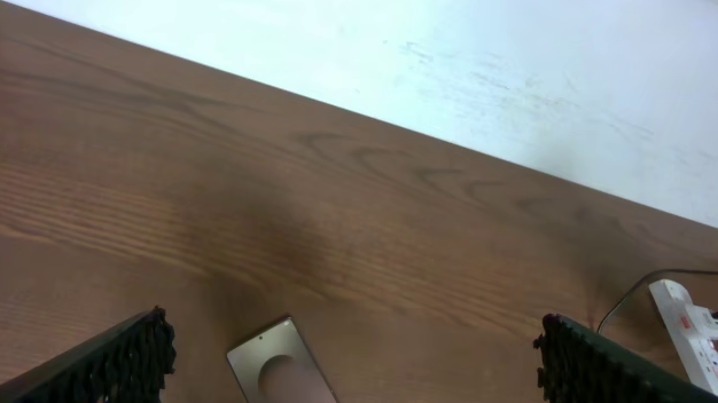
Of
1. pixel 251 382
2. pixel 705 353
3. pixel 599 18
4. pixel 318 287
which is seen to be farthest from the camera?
pixel 705 353

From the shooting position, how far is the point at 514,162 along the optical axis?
735mm

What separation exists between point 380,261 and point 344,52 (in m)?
0.327

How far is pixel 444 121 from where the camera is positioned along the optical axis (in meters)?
0.671

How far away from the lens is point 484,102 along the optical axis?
0.632m

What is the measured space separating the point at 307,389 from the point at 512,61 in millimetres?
536

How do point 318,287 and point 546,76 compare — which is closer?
point 318,287

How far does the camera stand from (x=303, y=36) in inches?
22.15

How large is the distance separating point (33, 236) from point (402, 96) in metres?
0.527

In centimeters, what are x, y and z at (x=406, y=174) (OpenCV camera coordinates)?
(7.9, -4.4, 61.7)

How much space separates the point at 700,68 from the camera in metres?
0.556

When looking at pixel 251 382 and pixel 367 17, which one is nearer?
pixel 251 382

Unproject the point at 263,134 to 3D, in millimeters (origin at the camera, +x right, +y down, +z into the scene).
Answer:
(-145, -102, 567)

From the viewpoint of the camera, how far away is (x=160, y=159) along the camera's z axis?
0.486 meters

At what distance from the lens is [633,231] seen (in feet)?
2.418

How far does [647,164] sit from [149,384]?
0.885m

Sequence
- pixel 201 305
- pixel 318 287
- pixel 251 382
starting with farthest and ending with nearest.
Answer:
pixel 318 287 > pixel 201 305 > pixel 251 382

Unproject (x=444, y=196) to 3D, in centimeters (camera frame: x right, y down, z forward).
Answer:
(14.1, -0.8, 61.5)

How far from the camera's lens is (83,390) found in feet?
0.219

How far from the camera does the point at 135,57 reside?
574 mm

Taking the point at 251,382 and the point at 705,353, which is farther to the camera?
the point at 705,353

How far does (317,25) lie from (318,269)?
35.5 centimetres

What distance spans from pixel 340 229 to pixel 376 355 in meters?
0.170
